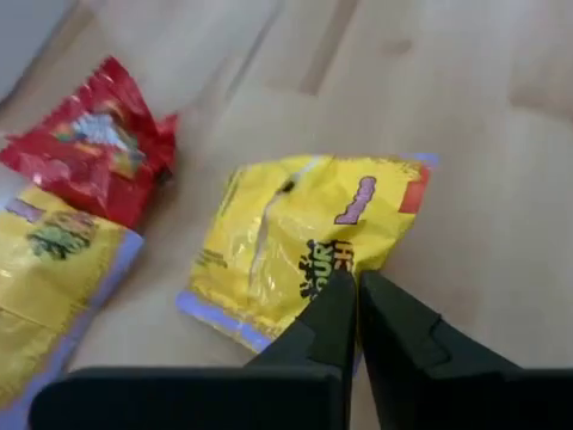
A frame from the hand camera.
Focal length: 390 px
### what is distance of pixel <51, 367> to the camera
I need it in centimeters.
14.7 cm or so.

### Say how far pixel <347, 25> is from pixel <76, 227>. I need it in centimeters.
They're about 16.8 cm apart.

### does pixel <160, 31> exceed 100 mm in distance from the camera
Yes

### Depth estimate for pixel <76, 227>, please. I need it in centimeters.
It's about 15.6 cm away.

